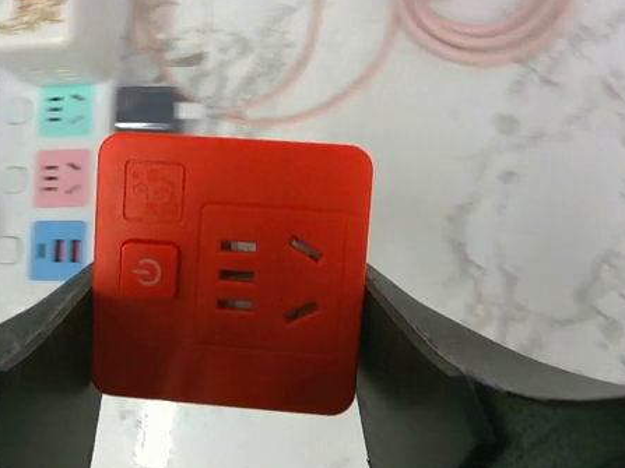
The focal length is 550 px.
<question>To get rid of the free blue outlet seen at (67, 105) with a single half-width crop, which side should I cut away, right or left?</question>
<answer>left</answer>
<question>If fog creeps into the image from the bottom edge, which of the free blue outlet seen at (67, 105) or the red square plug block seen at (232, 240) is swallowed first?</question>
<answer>the red square plug block</answer>
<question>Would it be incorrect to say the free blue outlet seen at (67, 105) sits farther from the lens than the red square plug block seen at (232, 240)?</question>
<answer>no</answer>
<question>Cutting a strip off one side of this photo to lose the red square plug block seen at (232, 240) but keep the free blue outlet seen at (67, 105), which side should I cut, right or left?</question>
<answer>right</answer>
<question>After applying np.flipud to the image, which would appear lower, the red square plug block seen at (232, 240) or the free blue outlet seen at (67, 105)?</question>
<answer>the free blue outlet</answer>
